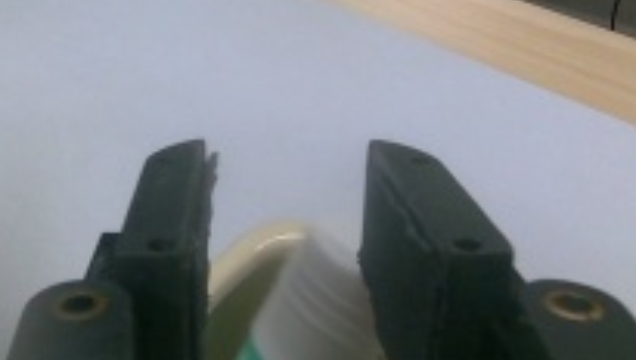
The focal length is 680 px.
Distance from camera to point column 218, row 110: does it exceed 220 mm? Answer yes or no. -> Yes
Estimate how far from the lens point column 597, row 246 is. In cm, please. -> About 28.1 cm.
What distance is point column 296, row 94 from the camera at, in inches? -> The depth is 13.4 in.
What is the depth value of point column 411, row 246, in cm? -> 8.5 cm, roughly.
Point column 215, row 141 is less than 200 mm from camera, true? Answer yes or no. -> No
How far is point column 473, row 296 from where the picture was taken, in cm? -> Maybe 7.8 cm.
